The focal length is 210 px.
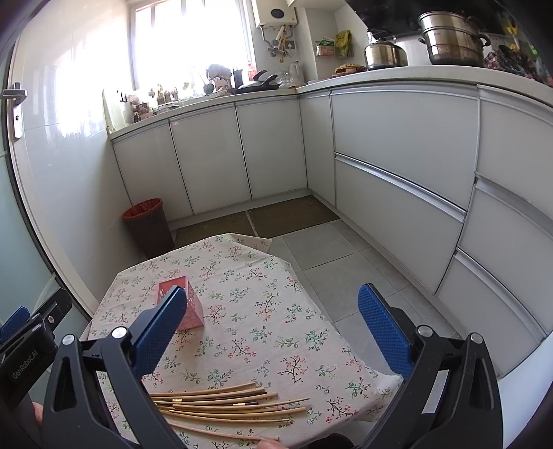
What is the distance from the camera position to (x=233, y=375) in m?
0.32

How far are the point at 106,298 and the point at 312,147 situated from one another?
1.28 m

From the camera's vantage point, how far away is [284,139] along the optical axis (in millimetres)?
1267

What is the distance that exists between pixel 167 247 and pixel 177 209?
277mm

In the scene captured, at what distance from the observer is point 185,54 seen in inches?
49.57

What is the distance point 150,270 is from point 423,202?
89.2 cm

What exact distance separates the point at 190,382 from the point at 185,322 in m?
0.14

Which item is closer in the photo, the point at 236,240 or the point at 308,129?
the point at 236,240

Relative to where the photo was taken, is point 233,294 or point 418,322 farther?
point 418,322

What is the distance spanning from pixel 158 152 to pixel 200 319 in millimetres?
1069

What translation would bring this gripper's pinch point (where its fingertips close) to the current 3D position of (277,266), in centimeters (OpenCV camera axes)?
(1.1, 6.4, 43.9)

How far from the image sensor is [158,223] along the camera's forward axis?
1.06 metres

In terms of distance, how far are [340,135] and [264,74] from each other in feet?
2.73

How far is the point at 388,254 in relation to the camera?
0.84m

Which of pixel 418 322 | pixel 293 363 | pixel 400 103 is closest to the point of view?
pixel 293 363

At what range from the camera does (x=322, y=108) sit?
0.95 meters

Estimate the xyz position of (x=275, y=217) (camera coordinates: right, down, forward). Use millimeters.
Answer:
(16, -68, 1335)

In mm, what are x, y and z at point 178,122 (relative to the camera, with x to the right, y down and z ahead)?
(-546, -614, 1036)

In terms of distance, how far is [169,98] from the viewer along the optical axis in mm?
1388

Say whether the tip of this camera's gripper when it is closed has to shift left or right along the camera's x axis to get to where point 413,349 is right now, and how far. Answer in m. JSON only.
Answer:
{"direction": "right", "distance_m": 0.053}

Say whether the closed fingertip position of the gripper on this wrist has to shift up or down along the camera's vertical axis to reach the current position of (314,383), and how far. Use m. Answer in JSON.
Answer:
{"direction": "down", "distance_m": 0.226}

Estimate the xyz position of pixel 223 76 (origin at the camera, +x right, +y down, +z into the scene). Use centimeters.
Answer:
(-37.1, -113.9, 126.9)

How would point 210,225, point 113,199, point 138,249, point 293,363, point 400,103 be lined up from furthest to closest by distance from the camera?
point 210,225 > point 138,249 > point 113,199 > point 400,103 > point 293,363

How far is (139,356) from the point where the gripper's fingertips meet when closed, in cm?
8.9

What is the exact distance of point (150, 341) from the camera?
2.74 inches

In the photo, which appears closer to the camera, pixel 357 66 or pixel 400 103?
pixel 400 103

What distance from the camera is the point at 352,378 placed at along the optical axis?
28.0 centimetres
